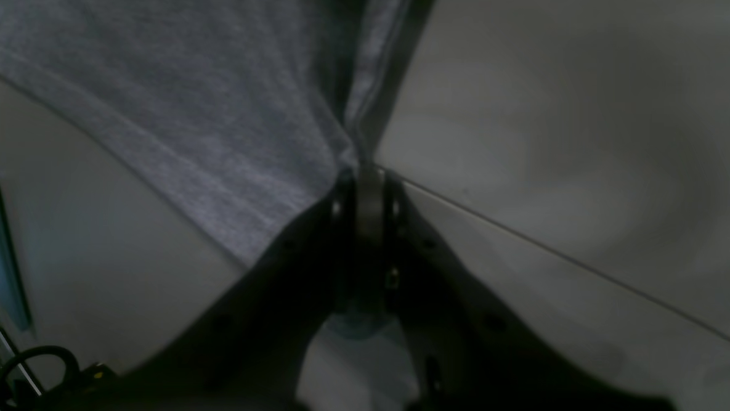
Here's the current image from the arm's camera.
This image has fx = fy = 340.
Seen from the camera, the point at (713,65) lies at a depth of 0.07m.
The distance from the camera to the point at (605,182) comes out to 0.09m.
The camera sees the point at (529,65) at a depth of 0.09m.
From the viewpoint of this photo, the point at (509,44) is 0.09m away.
